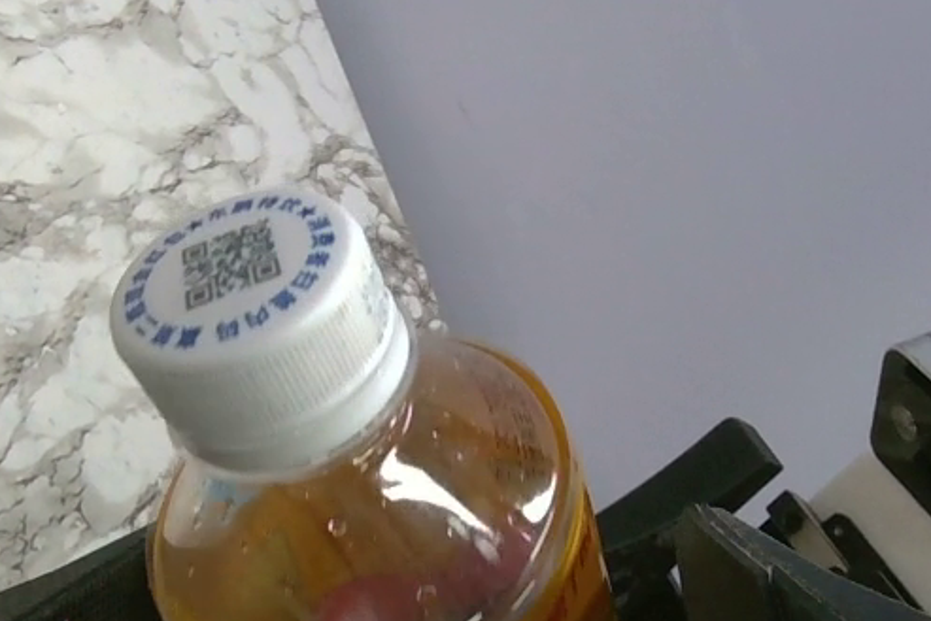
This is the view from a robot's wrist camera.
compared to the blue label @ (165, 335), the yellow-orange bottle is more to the right in this shot.
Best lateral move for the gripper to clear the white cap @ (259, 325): right.
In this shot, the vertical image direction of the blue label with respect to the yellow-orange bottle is up.
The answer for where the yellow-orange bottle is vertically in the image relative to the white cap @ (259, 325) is down.
